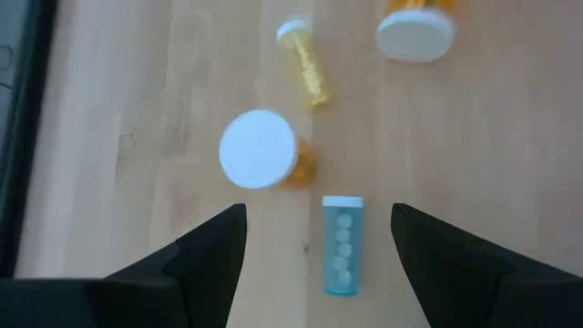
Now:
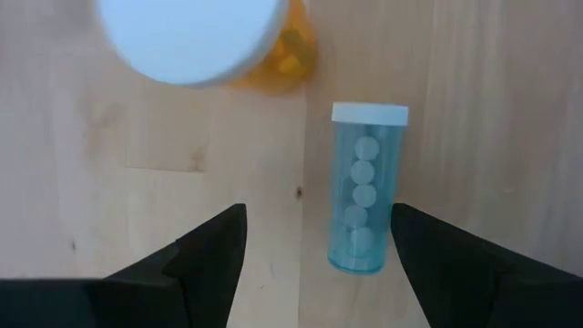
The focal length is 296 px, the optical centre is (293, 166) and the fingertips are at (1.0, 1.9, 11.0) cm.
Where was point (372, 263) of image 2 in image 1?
[350, 290]
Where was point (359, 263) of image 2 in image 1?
[343, 290]
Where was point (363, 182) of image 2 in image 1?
[344, 241]
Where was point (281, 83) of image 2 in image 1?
[295, 184]
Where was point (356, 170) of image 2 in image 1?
[339, 234]
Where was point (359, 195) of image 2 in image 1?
[342, 250]
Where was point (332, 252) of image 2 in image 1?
[326, 286]
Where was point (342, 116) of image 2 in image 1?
[328, 202]
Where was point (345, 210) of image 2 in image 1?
[334, 259]
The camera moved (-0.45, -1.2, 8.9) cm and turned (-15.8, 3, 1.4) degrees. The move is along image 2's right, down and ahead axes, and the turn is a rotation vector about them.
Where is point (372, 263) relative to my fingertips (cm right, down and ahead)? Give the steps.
Match in image 1: (350, 290)
Lens distortion: small
Corrected for the turn = (350, 290) rotated by (15.8, -3, -1.4) degrees = (332, 200)
Parallax in y = 200 - 263 = -63 px
Pixels from centre = 200 - 166 = 34 px
Depth = (focal length * move down - pixels from centre * move ahead) / parallax = (296 * (-1.2) - 34 * 8.9) / (-63) = (-355.2 - 302.6) / (-63) = -657.8 / (-63) = 10.4 cm
Right of the camera = (x - centre x) * depth / focal length = (372 - 293) * 10.4 / 296 = 2.8 cm
Down from the camera = (y - centre y) * depth / focal length = (263 - 166) * 10.4 / 296 = 3.4 cm
Offset = (right, down, depth) - fingertips = (2.8, 3.4, 10.4) - (1.0, 1.9, 11.0) = (1.8, 1.5, -0.6) cm
Between the fingers? maybe
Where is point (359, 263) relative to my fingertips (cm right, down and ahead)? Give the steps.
Match in image 1: (343, 290)
Lens distortion: small
Corrected for the turn = (343, 290) rotated by (15.8, -3, -1.4) degrees = (326, 200)
Parallax in y = 200 - 263 = -63 px
Pixels from centre = 200 - 166 = 34 px
Depth = (focal length * move down - pixels from centre * move ahead) / parallax = (296 * (-1.2) - 34 * 8.9) / (-63) = (-355.2 - 302.6) / (-63) = -657.8 / (-63) = 10.4 cm
Right of the camera = (x - centre x) * depth / focal length = (359 - 293) * 10.4 / 296 = 2.3 cm
Down from the camera = (y - centre y) * depth / focal length = (263 - 166) * 10.4 / 296 = 3.4 cm
Offset = (right, down, depth) - fingertips = (2.3, 3.4, 10.4) - (1.0, 1.9, 11.0) = (1.3, 1.5, -0.6) cm
Between the fingers? maybe
